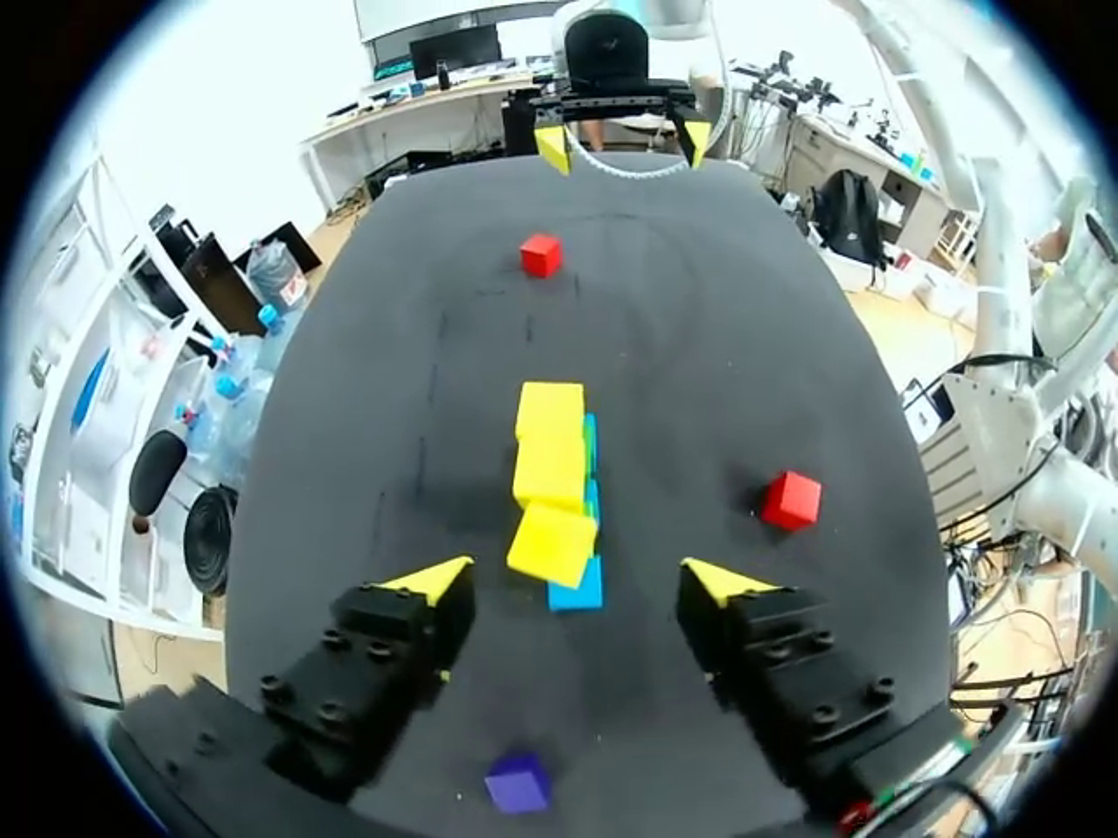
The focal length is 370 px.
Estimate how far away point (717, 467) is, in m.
0.26
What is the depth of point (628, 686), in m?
0.19
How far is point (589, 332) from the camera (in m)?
0.32
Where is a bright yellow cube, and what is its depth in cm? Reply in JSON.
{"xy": [549, 475], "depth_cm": 16.4}
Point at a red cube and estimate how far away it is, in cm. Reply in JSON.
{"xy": [793, 496], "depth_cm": 21.4}
